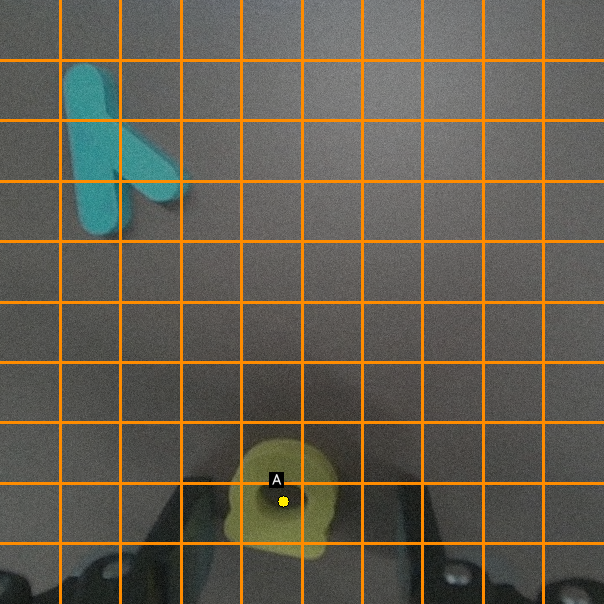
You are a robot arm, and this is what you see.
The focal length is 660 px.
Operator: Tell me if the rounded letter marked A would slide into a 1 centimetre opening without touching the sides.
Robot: No
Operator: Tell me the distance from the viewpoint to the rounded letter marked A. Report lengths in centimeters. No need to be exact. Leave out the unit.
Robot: 15
